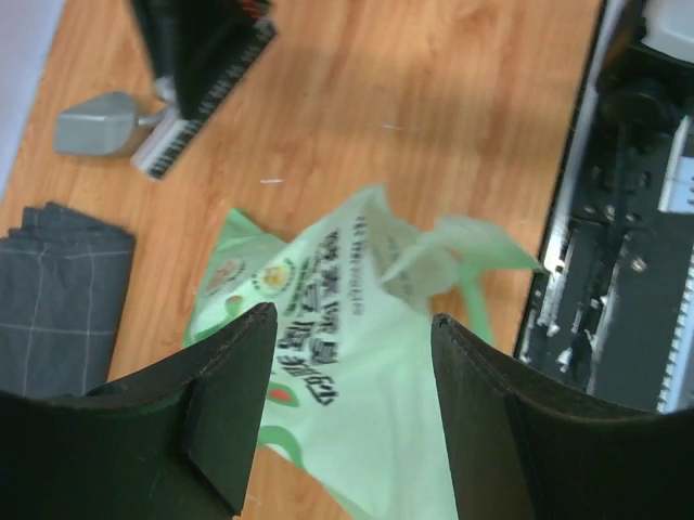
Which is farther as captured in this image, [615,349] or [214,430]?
[615,349]

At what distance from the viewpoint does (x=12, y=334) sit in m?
0.525

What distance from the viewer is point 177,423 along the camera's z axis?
6.9 cm

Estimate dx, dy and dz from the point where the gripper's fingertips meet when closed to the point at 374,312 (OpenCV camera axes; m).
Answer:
(0.014, 0.011, 0.111)

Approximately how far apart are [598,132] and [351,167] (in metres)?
0.241

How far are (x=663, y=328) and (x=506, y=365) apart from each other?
1.166ft

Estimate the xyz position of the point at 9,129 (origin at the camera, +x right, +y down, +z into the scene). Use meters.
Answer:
(-0.494, -0.193, 0.600)

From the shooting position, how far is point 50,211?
0.554 metres

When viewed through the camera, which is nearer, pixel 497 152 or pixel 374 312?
pixel 374 312

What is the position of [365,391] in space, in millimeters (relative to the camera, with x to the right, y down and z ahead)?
(9, 91, 303)

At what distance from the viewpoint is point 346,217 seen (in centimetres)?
31.1

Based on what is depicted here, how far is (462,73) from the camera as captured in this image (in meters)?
0.439

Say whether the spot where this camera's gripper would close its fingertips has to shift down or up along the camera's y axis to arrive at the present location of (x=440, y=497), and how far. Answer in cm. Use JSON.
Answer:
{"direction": "down", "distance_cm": 11.9}

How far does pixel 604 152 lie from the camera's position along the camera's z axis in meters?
0.390

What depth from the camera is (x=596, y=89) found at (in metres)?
0.309

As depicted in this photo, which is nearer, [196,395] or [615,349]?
[196,395]

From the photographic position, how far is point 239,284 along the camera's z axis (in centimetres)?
36.2

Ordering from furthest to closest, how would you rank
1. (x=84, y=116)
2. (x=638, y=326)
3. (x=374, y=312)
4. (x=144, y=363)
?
1. (x=84, y=116)
2. (x=144, y=363)
3. (x=638, y=326)
4. (x=374, y=312)

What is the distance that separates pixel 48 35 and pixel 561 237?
2.441 ft

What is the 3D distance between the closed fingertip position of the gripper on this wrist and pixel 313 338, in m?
0.150

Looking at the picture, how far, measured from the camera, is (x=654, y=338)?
0.362m

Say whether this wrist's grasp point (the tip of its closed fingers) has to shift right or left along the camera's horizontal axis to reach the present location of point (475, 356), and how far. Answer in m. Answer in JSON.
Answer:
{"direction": "right", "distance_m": 0.029}

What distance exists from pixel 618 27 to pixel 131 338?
563mm

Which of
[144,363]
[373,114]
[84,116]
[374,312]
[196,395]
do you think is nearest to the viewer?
[196,395]

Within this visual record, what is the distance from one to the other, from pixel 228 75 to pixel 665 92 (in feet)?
0.965

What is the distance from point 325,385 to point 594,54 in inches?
15.72

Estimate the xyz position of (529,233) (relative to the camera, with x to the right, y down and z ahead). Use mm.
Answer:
(168, -29, 402)
